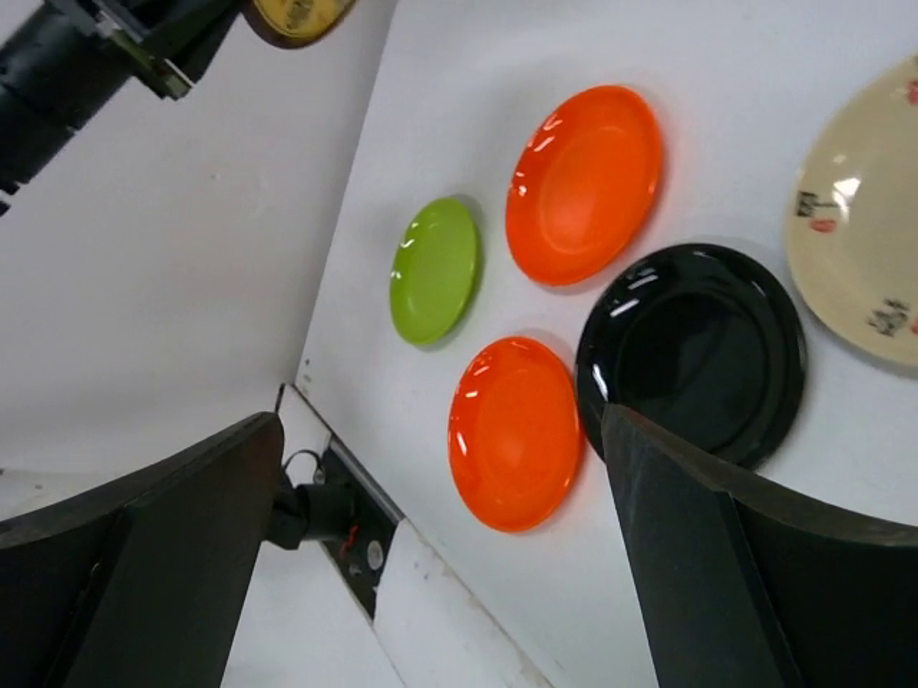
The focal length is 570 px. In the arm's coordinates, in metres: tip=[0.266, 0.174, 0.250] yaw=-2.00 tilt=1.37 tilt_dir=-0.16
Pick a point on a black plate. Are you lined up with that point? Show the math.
Black plate: pixel (693, 343)
Spot straight below the gripper: (814, 481)
Gap right in the picture ≈ -0.045 m
Gap up in the picture ≈ 0.085 m
Picture right, in the arm's axes = (cos(yaw), sin(yaw)) = (cos(-2.00), sin(-2.00)) = (-0.416, -0.909)
Picture up, in the arm's axes = (-sin(yaw), cos(yaw)) = (0.909, -0.416)
Move = gap right · picture right + gap up · picture up = -0.045 · (-0.416, -0.909) + 0.085 · (0.909, -0.416) = (0.096, 0.006) m
Target = tip + move = (0.266, 0.174) + (0.096, 0.006) = (0.362, 0.180) m
Length of the move = √(0.096² + 0.006²) = 0.096 m
Lined up (within 0.02 m)? 0.096 ≥ 0.02, so no
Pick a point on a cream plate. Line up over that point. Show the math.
Cream plate: pixel (852, 214)
Spot straight below the gripper: (814, 481)
Gap right in the picture ≈ 0.050 m
Gap up in the picture ≈ 0.125 m
Picture right, in the arm's axes = (cos(yaw), sin(yaw)) = (cos(-2.00), sin(-2.00)) = (-0.416, -0.909)
Picture up, in the arm's axes = (-sin(yaw), cos(yaw)) = (0.909, -0.416)
Move = gap right · picture right + gap up · picture up = 0.050 · (-0.416, -0.909) + 0.125 · (0.909, -0.416) = (0.093, -0.097) m
Target = tip + move = (0.266, 0.174) + (0.093, -0.097) = (0.359, 0.077) m
Length of the move = √(0.093² + (-0.097)²) = 0.134 m
Already lined up (within 0.02 m)? 0.134 ≥ 0.02, so no
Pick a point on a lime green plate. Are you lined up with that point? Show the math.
Lime green plate: pixel (435, 265)
Spot straight below the gripper: (814, 481)
Gap right in the picture ≈ -0.303 m
Gap up in the picture ≈ 0.247 m
Picture right, in the arm's axes = (cos(yaw), sin(yaw)) = (cos(-2.00), sin(-2.00)) = (-0.416, -0.909)
Picture up, in the arm's axes = (-sin(yaw), cos(yaw)) = (0.909, -0.416)
Move = gap right · picture right + gap up · picture up = -0.303 · (-0.416, -0.909) + 0.247 · (0.909, -0.416) = (0.351, 0.173) m
Target = tip + move = (0.266, 0.174) + (0.351, 0.173) = (0.617, 0.347) m
Length of the move = √(0.351² + 0.173²) = 0.391 m
Lined up (within 0.02 m)? 0.391 ≥ 0.02, so no
